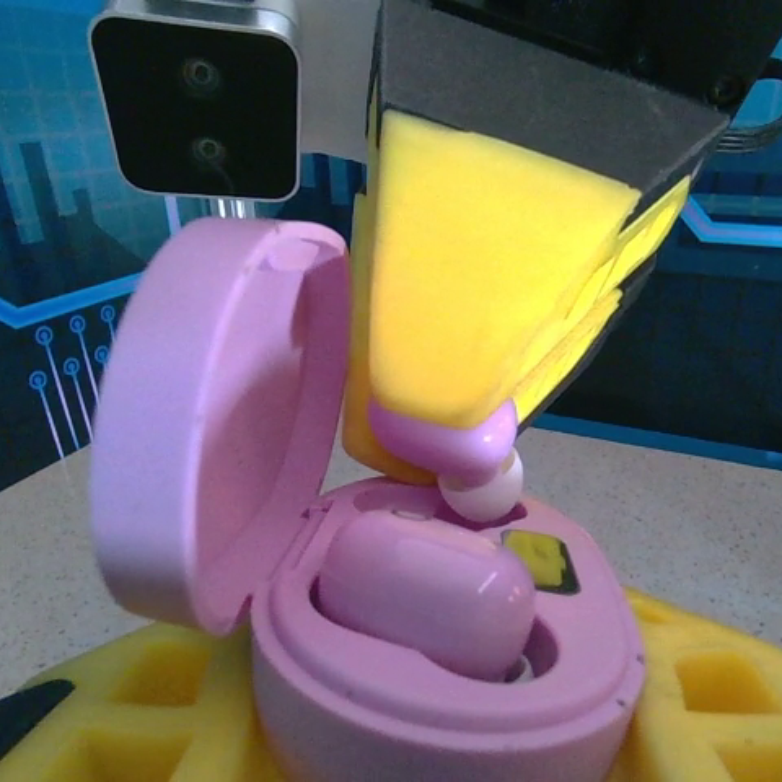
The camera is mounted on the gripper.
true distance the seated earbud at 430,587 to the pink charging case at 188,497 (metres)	0.024
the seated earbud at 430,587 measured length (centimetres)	2.2
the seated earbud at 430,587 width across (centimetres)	1.3
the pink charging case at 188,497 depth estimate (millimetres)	52
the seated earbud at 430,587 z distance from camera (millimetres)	61
